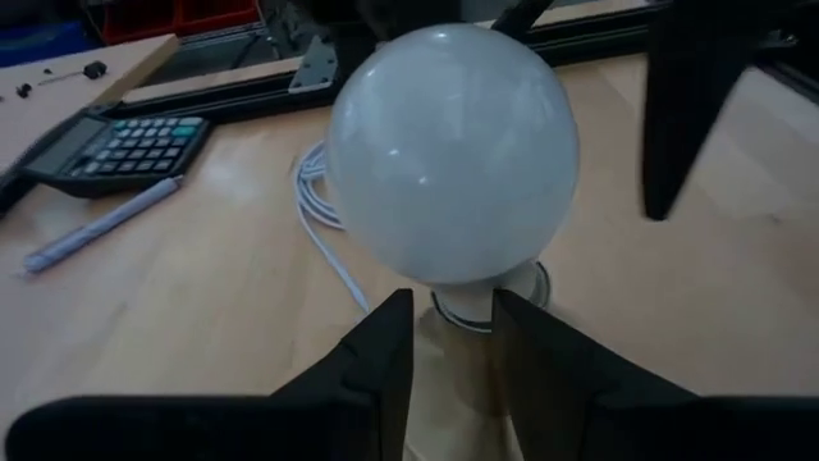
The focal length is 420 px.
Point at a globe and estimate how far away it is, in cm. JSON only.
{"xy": [447, 153], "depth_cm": 7.7}
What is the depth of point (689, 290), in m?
0.213
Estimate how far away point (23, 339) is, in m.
0.271
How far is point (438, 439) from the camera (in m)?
0.180
